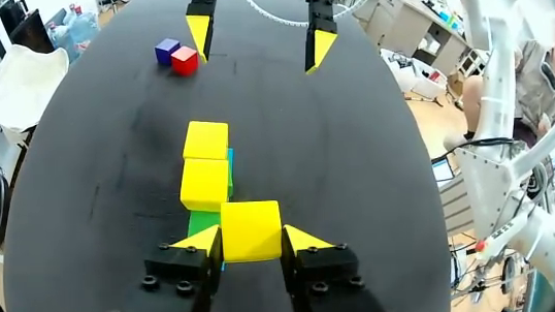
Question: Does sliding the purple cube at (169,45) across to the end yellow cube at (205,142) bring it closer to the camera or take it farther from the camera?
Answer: Closer.

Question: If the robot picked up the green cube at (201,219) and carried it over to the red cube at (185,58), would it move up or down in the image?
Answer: Up.

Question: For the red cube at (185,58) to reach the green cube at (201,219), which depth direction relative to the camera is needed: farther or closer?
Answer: Closer.

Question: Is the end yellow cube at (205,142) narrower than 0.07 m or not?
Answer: Yes.

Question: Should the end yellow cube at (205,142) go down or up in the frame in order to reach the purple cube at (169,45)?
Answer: Up.

